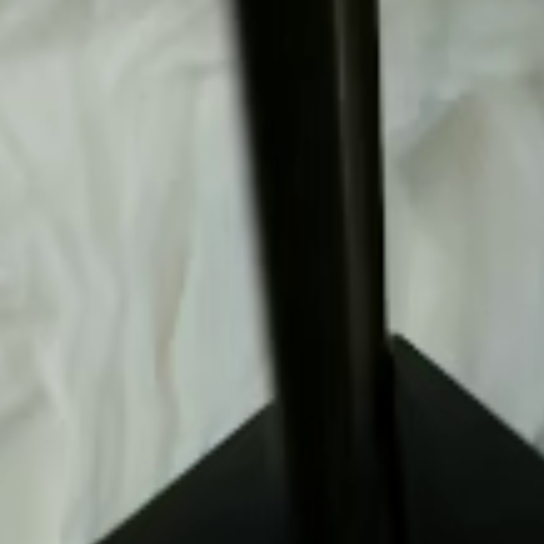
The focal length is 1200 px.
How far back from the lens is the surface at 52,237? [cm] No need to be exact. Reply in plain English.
The estimated depth of the surface at 52,237 from the camera is 21 centimetres.
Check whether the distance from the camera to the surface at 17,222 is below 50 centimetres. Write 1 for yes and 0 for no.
1
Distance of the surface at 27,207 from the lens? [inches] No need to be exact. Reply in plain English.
The z-distance from the camera to the surface at 27,207 is 8 inches.
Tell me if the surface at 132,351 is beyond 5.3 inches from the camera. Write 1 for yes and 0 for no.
1
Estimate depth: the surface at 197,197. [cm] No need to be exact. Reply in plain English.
In camera coordinates, the surface at 197,197 has a depth of 21 centimetres.
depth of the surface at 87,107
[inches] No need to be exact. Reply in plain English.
In camera coordinates, the surface at 87,107 has a depth of 8 inches.
